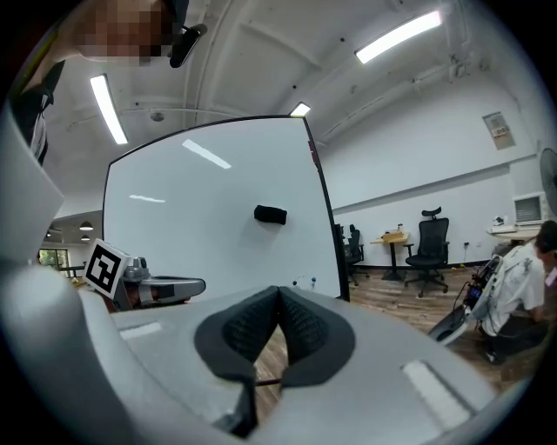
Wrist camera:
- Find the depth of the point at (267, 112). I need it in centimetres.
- 206.7 centimetres
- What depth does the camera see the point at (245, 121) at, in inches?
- 21.5 inches
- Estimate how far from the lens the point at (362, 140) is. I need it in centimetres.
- 223.1 centimetres
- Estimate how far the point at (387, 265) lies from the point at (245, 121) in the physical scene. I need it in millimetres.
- 3157 millimetres
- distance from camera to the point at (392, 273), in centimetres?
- 193.3 centimetres
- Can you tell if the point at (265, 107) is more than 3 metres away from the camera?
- no
